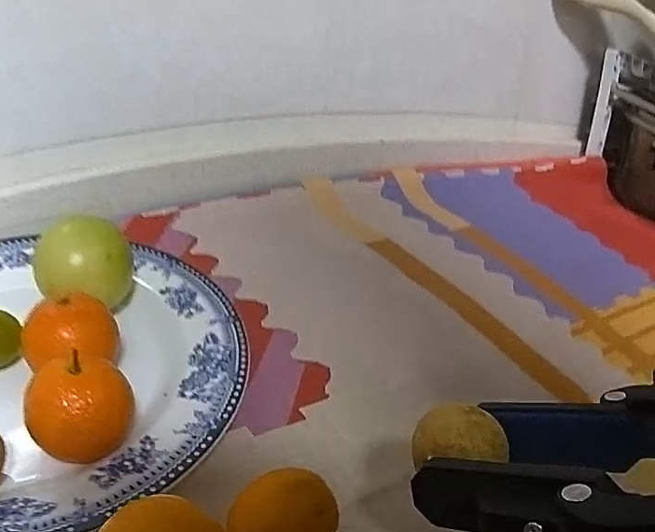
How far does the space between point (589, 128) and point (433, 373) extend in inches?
20.18

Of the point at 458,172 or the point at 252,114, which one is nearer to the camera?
the point at 252,114

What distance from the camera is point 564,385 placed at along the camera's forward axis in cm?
27.9

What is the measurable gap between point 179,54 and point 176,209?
0.338 feet

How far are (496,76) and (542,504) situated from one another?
19.15 inches

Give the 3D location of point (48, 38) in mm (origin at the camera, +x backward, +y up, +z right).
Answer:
(-288, 141, -146)

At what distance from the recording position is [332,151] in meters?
0.429

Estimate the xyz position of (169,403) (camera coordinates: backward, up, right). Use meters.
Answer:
(-0.210, -0.053, -0.061)

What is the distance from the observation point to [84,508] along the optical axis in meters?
0.156

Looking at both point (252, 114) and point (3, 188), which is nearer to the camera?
point (3, 188)

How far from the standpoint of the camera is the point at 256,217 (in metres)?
0.378

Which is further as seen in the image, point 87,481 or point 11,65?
point 11,65

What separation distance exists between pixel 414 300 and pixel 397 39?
230 millimetres

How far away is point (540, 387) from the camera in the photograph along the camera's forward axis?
0.899ft

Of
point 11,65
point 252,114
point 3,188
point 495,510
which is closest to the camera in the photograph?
point 495,510

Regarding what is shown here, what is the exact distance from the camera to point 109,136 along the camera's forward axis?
339 mm

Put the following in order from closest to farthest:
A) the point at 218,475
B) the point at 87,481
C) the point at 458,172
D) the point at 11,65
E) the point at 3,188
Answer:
the point at 87,481 < the point at 218,475 < the point at 11,65 < the point at 3,188 < the point at 458,172

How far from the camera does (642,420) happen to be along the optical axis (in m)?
0.140

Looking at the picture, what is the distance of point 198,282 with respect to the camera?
283 millimetres

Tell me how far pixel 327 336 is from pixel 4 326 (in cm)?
15.1

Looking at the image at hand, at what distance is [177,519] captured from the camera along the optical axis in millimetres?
100

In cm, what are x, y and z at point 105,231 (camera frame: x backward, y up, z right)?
(-25.5, 1.9, -10.1)

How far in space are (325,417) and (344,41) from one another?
29.3cm
